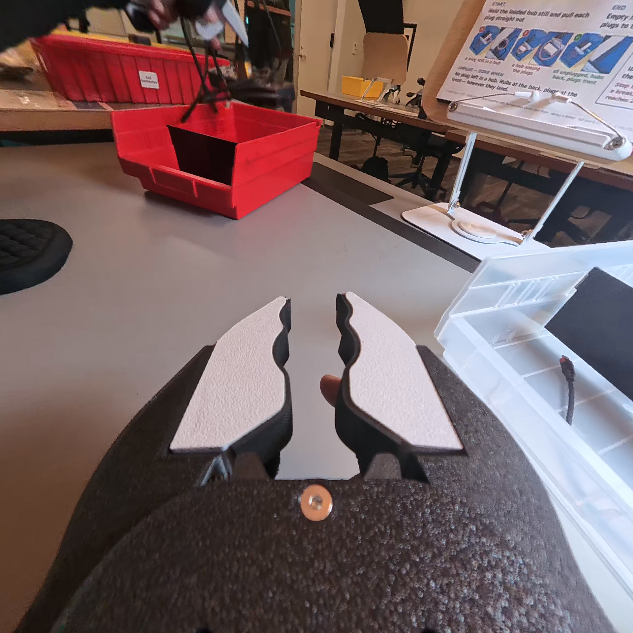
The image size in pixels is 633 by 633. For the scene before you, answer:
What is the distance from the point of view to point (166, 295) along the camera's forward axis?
0.888ft

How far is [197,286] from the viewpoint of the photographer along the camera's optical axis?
28.6cm

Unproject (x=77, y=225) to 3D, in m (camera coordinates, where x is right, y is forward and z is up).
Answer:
(-0.309, 0.343, 0.118)

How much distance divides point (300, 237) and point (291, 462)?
0.984 ft

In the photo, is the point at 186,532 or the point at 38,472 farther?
the point at 38,472

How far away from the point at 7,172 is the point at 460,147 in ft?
8.100

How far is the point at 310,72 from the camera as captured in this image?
15.150ft

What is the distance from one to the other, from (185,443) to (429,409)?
0.063m

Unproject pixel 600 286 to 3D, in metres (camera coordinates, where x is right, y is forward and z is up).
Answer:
(0.253, 0.237, 0.027)

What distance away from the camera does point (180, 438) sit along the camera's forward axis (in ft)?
0.211

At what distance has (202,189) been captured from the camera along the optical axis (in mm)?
372

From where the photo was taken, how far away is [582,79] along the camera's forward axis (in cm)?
29.6

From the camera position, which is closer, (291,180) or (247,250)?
(247,250)

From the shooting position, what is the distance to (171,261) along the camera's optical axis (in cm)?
31.2

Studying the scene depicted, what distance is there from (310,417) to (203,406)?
0.137 metres

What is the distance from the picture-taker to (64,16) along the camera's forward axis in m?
0.317

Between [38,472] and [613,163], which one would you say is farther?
[613,163]

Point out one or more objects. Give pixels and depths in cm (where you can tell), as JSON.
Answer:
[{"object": "red bin", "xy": [274, 161], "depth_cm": 41.7}, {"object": "grey table", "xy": [171, 291], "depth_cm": 27.6}, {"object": "instruction sheet", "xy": [513, 103], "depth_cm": 33.7}, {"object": "red-tipped cable", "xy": [567, 366]}, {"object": "larger red crate", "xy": [103, 72], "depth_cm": 60.4}, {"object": "clear compartment box", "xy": [513, 308]}]
